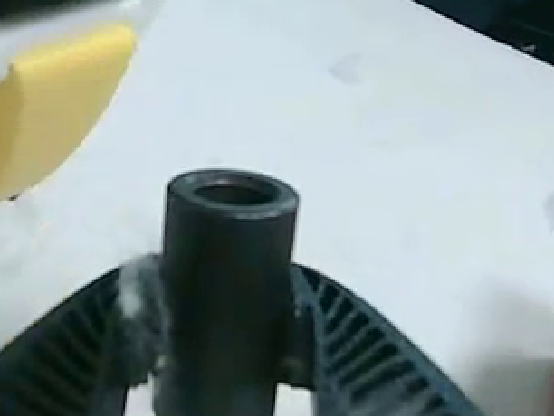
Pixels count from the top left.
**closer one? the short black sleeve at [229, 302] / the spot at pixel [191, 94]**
the short black sleeve at [229, 302]

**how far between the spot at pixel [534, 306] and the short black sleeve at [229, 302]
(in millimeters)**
about 212 mm

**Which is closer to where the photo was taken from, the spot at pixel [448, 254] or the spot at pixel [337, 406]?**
the spot at pixel [337, 406]

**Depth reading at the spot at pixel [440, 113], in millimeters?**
about 382 mm

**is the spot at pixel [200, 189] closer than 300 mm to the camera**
yes

